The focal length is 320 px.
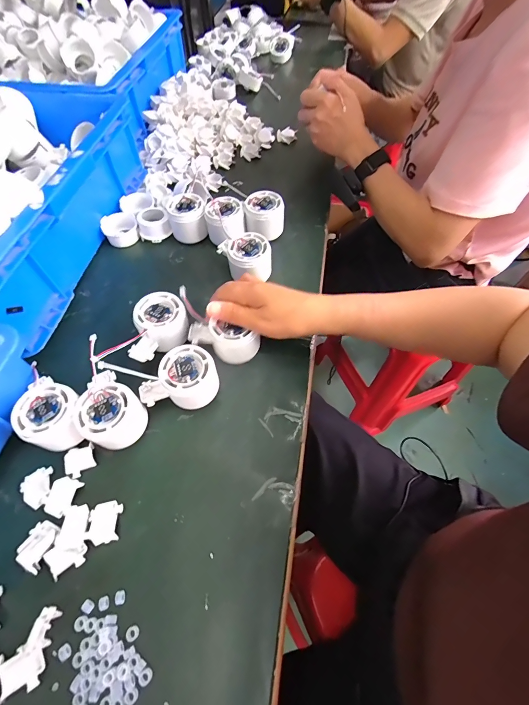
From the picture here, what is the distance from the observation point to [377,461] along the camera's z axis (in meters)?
0.490

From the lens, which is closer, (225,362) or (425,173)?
(225,362)

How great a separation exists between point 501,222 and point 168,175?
56.9 centimetres

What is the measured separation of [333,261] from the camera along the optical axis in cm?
84.3

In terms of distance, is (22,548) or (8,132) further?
(8,132)

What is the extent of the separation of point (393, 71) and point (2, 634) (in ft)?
5.198

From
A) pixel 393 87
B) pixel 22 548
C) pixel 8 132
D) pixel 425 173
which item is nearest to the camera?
pixel 22 548

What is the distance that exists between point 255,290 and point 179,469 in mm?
206

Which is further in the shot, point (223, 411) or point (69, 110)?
point (69, 110)

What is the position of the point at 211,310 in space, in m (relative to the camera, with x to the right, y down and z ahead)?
(-0.058, -0.046, 0.347)

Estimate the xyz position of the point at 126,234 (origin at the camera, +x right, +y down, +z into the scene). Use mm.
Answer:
(-214, -182, 490)

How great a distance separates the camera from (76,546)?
0.946 feet

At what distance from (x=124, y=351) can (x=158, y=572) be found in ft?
0.742

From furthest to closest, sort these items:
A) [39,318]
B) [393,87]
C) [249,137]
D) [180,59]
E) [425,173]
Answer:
[393,87] > [180,59] > [249,137] > [425,173] > [39,318]

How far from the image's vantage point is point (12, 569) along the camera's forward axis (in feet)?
0.922

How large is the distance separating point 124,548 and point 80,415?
131mm

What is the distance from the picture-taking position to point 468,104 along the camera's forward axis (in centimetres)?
41.0

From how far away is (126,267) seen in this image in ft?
1.602

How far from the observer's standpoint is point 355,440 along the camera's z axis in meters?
0.508

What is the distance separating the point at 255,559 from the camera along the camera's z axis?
0.288m

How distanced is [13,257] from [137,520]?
0.307 metres

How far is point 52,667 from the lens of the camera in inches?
10.00

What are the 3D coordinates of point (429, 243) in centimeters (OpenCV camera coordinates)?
(24.2, -16.0, 46.5)
